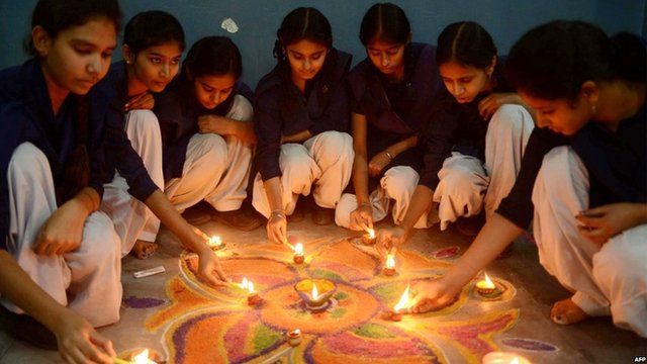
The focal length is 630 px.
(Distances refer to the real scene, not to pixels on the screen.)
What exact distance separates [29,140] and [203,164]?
1.35 metres

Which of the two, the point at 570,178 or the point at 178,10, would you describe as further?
the point at 178,10

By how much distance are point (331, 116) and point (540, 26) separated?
1.79 meters

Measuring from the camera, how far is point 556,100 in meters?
2.21

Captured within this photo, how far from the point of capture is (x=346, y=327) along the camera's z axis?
8.59 feet

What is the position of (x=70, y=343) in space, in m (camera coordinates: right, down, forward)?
(-0.81, 0.52, 2.02)

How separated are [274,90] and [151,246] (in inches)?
45.6

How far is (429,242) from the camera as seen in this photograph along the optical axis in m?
3.55

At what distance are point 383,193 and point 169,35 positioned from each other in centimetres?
150

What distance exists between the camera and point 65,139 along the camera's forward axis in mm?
2566

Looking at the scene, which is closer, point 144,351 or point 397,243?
point 144,351

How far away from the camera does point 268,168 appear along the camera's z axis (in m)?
3.61

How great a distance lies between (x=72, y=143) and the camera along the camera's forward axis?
2613 millimetres

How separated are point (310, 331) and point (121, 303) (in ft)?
2.87

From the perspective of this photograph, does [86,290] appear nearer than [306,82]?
Yes

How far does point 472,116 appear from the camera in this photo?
348 centimetres

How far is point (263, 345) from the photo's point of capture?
2471 mm

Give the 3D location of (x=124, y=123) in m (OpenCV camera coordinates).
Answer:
(-1.04, -0.30, 3.27)

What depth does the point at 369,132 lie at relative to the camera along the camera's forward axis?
395 centimetres

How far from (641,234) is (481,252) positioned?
617 mm

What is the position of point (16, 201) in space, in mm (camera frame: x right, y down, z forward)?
(-1108, 71, 2264)

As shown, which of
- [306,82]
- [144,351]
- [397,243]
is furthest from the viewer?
[306,82]

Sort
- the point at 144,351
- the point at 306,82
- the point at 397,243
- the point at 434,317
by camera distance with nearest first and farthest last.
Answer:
the point at 144,351 → the point at 434,317 → the point at 397,243 → the point at 306,82
